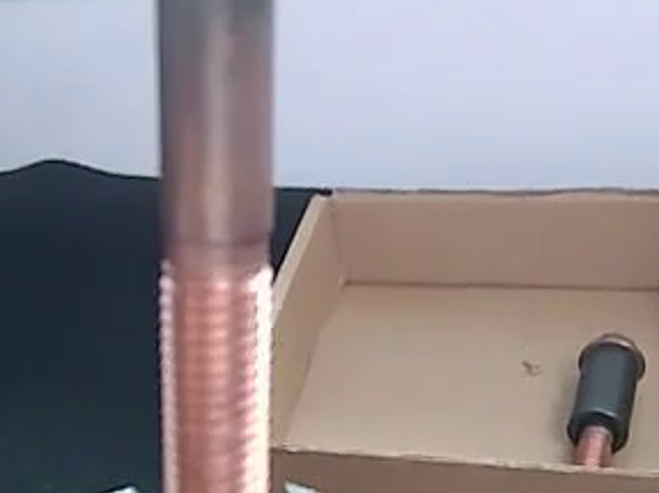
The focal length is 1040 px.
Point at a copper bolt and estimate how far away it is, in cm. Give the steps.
Position in the image: (212, 411)
Edge pixels: (164, 267), (269, 267)
Apparent size = 269 - 164 = 105 px
Real size: about 1.1 cm
Distance = focal length * real size / apparent size = 1040 * 1.1 / 105 = 10.9 cm
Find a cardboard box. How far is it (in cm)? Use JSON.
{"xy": [437, 312], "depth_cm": 40.0}
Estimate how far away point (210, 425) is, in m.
0.111
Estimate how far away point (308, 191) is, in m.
0.497
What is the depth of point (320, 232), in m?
0.393
